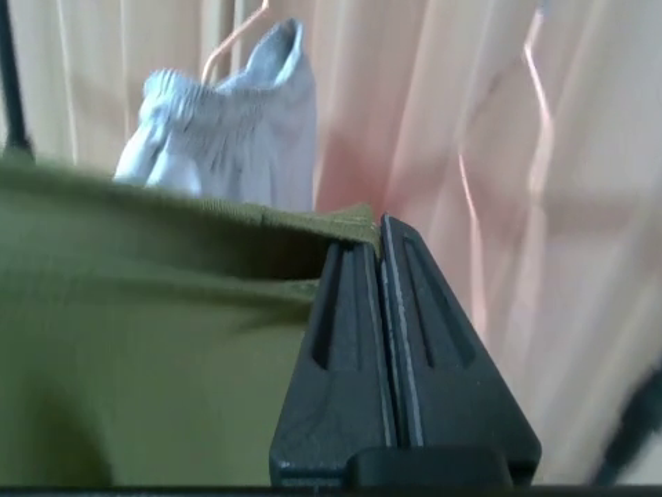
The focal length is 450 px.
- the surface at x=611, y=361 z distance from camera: 65.9 centimetres.
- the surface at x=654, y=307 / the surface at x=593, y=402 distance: 18.7 centimetres.
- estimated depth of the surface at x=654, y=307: 61.1 centimetres.
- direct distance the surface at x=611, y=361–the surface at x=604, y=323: 6.7 centimetres.
